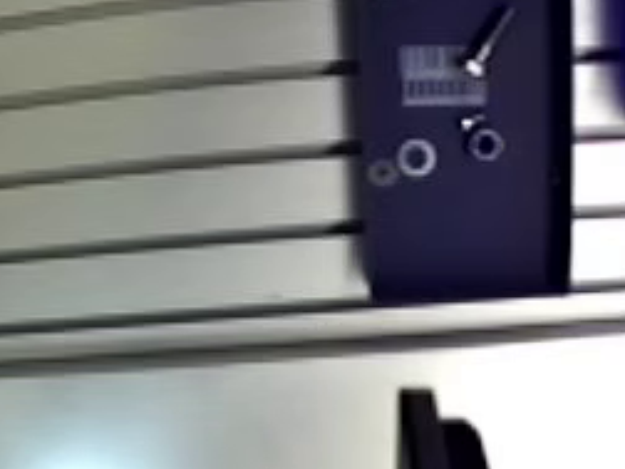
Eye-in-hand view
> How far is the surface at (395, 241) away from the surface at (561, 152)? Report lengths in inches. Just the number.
4.6
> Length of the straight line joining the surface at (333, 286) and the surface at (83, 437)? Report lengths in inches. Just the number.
7.8
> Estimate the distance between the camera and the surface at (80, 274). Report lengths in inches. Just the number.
23.9
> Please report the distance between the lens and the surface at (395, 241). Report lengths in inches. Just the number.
23.3
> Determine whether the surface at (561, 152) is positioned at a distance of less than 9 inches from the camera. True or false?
False
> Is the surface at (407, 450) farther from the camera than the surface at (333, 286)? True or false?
False
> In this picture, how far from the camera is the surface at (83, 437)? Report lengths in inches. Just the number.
24.5
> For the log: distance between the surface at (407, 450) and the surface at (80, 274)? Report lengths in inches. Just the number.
19.4
